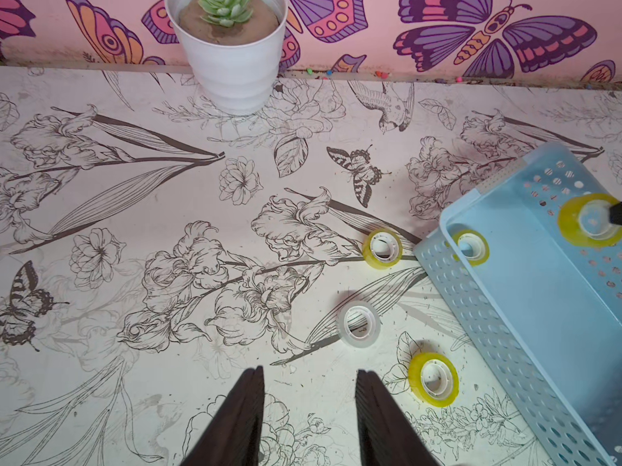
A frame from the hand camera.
The side offset from the fingertips to the yellow tape roll at (432, 375) works out to 14 cm right.
Centering the claw on the white ribbed pot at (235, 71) means moving it 8 cm left and 9 cm up.
I need to move sideways to line up with the light blue storage box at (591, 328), and the move is 35 cm right.
The along-axis distance from the fingertips to the white ribbed pot works out to 28 cm.
The gripper's vertical error to the succulent, expressed in its own frame, is 15 cm up.
Projected onto the approach axis, the distance from the fingertips to the light blue storage box comes to 19 cm.
